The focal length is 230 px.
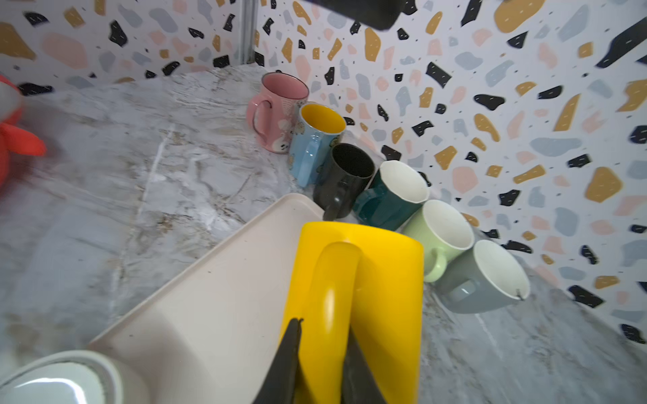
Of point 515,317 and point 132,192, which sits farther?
point 515,317

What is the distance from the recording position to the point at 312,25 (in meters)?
0.572

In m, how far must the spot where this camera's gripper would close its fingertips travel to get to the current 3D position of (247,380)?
0.203

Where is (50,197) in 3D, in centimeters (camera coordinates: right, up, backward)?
(-34.3, 0.4, -29.0)

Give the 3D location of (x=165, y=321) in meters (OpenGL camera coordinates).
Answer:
(-0.165, -0.123, -0.246)

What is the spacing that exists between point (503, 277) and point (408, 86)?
0.396 meters

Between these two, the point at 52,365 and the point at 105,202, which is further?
the point at 105,202

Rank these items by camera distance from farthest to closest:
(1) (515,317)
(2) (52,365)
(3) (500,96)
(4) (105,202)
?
(3) (500,96), (1) (515,317), (4) (105,202), (2) (52,365)

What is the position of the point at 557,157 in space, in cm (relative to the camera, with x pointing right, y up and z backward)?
(44.4, 7.3, -42.1)

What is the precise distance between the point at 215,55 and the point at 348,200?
59.6 centimetres

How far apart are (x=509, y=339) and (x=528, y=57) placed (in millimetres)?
442

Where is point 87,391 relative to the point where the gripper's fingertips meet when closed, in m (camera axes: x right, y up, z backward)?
(-0.148, -0.065, -0.052)

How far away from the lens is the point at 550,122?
0.406 metres

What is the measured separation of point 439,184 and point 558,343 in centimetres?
33.9

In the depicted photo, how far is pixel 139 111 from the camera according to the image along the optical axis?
16.83 inches

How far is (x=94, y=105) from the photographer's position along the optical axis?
40.5 centimetres

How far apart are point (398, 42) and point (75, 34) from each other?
0.628 m

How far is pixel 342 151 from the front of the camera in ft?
1.303

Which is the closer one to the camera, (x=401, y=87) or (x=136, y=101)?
(x=136, y=101)

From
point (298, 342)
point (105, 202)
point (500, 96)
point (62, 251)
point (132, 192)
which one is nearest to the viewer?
point (298, 342)

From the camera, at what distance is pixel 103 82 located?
495 mm

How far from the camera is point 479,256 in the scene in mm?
336

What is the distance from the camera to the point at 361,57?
54.2 centimetres

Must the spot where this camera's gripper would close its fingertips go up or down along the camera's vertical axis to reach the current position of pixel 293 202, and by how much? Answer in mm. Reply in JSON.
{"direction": "up", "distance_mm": 46}

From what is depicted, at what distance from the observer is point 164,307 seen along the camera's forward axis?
0.829ft

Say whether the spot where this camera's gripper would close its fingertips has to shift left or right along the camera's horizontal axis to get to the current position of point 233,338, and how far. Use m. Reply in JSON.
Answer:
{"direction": "left", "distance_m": 0.094}

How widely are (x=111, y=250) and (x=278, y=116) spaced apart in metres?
0.296
